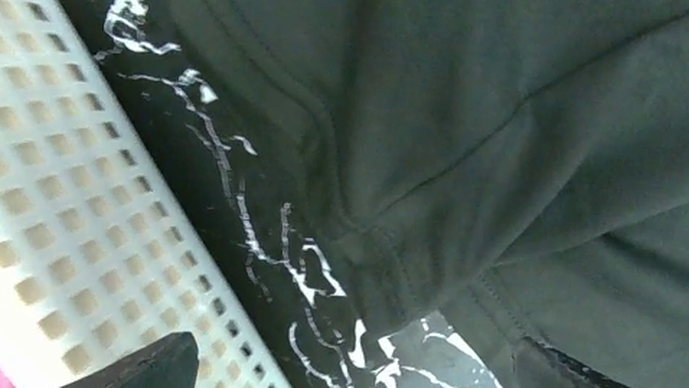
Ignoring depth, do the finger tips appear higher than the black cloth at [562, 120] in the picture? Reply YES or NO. NO.
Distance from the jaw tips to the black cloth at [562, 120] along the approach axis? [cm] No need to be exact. ~5cm.
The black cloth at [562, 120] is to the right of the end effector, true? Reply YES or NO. YES.
